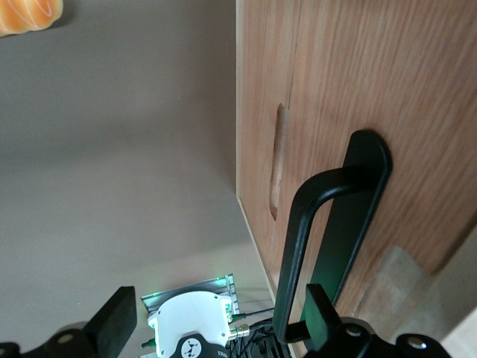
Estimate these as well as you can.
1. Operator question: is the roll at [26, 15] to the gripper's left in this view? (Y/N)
Y
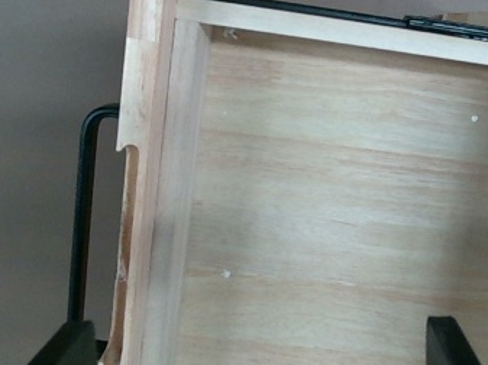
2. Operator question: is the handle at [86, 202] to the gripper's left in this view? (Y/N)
Y
